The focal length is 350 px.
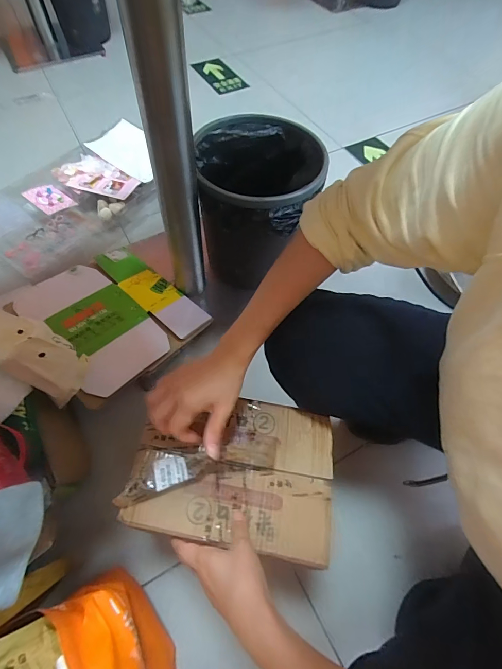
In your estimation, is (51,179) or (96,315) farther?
(51,179)

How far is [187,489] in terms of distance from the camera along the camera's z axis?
457 millimetres

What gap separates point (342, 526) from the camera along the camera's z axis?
0.671m

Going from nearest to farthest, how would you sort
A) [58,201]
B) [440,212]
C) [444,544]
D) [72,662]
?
[440,212] < [72,662] < [444,544] < [58,201]

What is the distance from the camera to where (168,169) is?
0.559 metres

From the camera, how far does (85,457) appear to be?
653 millimetres

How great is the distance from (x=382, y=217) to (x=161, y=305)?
58.1 cm

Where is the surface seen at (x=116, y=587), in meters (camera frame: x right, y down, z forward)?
(-0.187, 0.343, 0.501)

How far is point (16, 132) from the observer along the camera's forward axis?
1.413 meters

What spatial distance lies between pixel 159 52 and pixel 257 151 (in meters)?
0.343

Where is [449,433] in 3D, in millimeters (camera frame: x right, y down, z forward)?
(195, 96, 371)

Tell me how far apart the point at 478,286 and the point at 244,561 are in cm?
33.5

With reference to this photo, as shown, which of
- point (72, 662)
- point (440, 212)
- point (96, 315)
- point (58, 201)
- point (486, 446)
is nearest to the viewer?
point (440, 212)

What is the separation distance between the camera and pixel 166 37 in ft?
1.264

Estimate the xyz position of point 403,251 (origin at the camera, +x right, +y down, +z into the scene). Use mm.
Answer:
(141, -80, 329)

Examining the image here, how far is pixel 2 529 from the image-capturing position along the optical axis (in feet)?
0.917

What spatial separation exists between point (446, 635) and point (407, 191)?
0.425m

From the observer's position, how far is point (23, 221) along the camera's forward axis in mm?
930

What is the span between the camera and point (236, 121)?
2.320 feet

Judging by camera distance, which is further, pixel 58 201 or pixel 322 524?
pixel 58 201

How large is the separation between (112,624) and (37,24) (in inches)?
101.29

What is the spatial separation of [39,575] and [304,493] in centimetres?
39.5
